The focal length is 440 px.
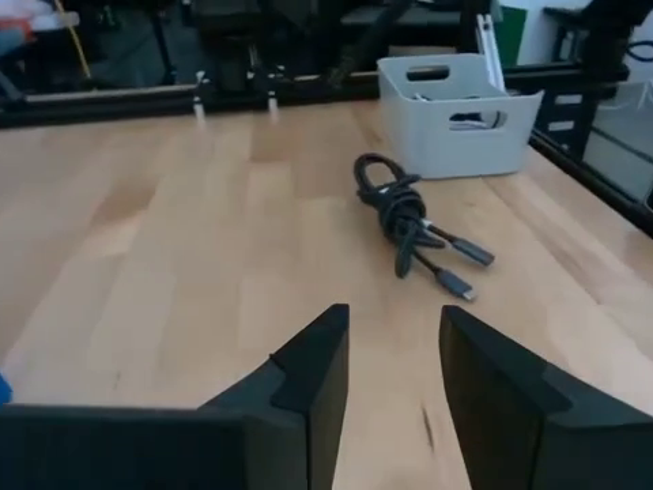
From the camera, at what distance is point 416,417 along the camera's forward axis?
0.224 meters

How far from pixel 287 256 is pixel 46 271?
189 millimetres

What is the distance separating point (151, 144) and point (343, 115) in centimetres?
26.3

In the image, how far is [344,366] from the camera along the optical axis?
0.091m

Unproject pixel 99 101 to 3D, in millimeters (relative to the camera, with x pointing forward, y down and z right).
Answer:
(717, -226, -356)

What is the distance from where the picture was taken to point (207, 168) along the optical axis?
20.05 inches

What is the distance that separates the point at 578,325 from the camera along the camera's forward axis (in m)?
0.269

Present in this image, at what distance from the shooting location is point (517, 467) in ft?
0.208

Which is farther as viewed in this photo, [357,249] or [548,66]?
[548,66]

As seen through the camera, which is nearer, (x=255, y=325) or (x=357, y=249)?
(x=255, y=325)

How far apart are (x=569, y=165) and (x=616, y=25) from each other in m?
0.385

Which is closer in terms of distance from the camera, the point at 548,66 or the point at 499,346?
the point at 499,346

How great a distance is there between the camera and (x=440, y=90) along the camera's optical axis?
0.573m

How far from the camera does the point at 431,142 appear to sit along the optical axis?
0.423 m

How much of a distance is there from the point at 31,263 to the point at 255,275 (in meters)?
0.187

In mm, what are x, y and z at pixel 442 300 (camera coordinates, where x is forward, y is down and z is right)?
(297, 38, 80)

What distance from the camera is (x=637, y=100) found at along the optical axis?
10.150 ft

